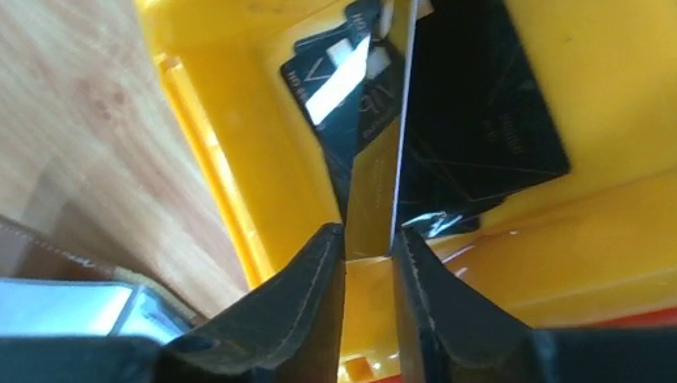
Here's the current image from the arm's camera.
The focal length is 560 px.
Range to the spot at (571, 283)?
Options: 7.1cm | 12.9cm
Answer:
12.9cm
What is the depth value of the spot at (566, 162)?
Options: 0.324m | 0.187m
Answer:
0.187m
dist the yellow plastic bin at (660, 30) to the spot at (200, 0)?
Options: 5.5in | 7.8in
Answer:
5.5in
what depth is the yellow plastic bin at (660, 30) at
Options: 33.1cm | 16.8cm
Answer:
16.8cm
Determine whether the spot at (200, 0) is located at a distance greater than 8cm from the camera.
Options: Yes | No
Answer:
Yes
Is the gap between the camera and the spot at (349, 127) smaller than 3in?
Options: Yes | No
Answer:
No
